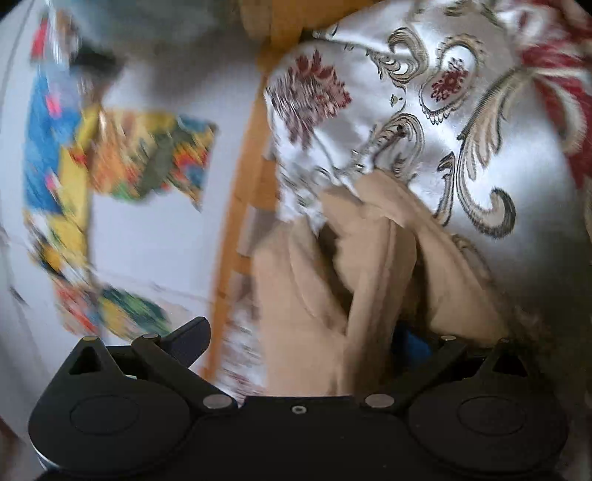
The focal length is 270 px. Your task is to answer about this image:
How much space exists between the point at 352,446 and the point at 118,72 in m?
0.690

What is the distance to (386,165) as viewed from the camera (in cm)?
22.2

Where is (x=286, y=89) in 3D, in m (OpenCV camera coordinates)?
(-0.021, -0.256, 0.376)

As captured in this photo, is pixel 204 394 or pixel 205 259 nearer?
pixel 204 394

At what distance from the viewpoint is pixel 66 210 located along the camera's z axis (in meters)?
0.662

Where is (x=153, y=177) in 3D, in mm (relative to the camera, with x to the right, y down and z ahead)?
(-401, -211, 664)

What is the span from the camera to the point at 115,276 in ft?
2.592

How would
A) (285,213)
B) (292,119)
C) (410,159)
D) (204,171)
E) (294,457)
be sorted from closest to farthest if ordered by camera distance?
(294,457)
(410,159)
(292,119)
(285,213)
(204,171)

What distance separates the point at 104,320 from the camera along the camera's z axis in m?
0.866

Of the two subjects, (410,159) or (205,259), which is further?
(205,259)

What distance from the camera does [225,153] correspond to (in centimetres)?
65.4

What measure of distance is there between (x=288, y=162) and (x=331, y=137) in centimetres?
14.5

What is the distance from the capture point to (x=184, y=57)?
523 millimetres

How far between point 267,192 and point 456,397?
626 millimetres

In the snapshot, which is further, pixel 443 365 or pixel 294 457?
pixel 443 365

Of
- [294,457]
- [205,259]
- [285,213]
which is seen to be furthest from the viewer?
[205,259]

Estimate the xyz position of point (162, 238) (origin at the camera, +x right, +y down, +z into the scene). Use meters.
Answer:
(-0.405, -0.045, 0.748)

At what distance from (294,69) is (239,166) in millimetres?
298

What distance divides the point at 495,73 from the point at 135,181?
0.812 metres

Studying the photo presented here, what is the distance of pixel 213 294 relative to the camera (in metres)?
0.838

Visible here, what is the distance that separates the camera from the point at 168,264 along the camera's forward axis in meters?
0.786

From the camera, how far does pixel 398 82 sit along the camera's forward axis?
21.7cm

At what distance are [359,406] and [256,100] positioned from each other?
0.632 meters
